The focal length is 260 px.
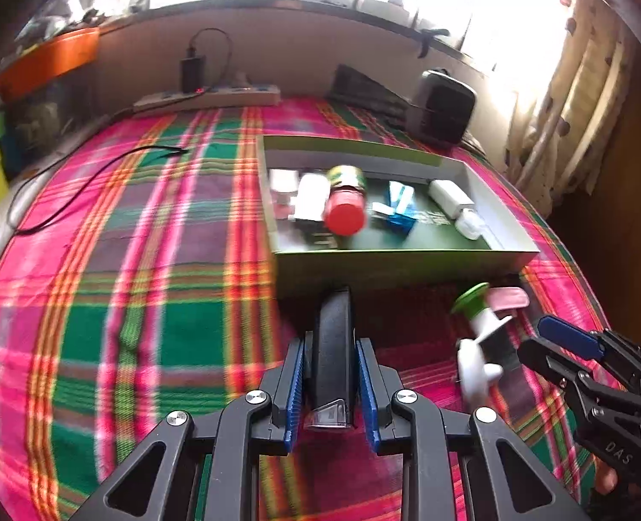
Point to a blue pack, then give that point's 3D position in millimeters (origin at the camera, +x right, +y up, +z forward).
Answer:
[398, 206], at (62, 44, 201)

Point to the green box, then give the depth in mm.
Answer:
(396, 270), 148 mm

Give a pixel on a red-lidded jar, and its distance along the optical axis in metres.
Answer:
(345, 202), 0.166 metres

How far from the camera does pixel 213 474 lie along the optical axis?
4.3 cm

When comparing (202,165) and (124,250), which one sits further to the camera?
(202,165)

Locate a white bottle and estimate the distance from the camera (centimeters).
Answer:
(454, 202), 22.6 centimeters

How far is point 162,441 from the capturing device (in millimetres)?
50

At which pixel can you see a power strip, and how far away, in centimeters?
(209,100), 34.6 centimeters

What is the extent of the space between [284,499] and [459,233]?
0.809 ft

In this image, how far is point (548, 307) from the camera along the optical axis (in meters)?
0.189

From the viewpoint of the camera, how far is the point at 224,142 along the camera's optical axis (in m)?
0.261

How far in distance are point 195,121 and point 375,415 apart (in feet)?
1.304

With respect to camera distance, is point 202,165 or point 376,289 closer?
point 376,289

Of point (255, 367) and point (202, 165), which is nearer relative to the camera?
point (255, 367)

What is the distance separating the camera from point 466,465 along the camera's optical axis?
52 millimetres

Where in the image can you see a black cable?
[33, 230]

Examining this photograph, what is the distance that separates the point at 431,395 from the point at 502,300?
0.285ft

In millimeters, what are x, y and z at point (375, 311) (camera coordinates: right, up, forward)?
(33, -30, 152)

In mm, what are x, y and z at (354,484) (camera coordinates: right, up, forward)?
(15, -100, 85)

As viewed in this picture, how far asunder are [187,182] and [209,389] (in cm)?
17.5

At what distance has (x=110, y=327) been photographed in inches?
4.35

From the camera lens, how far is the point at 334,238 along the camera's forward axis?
0.182 meters

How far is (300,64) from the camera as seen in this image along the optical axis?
1.384 ft
